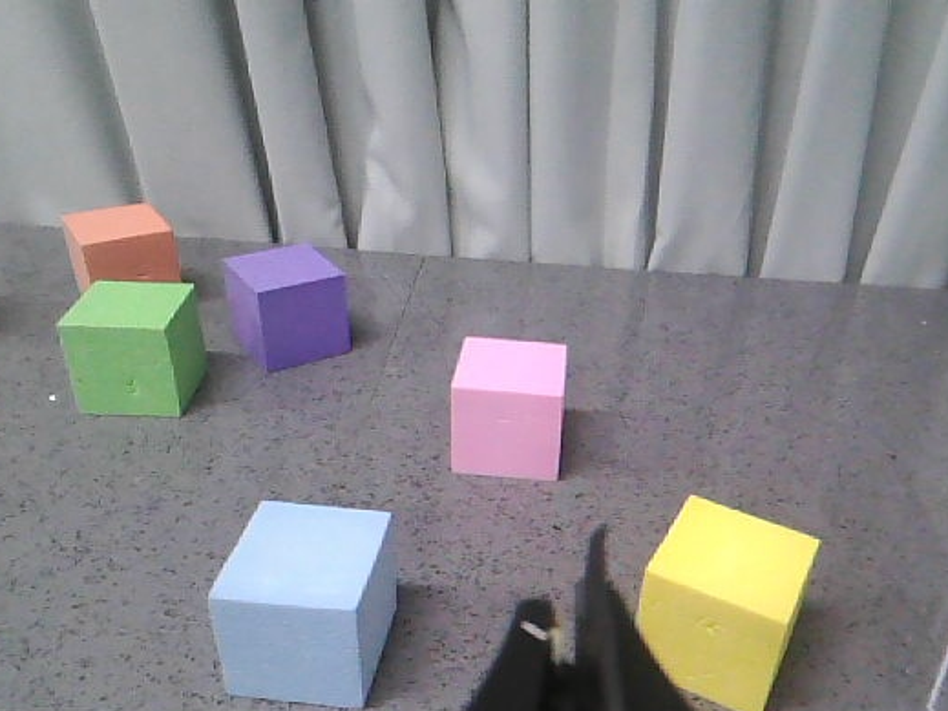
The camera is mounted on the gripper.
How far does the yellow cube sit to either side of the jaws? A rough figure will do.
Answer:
From here, 67 millimeters right.
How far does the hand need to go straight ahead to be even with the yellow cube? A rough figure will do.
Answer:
231 millimeters in the pointing direction.
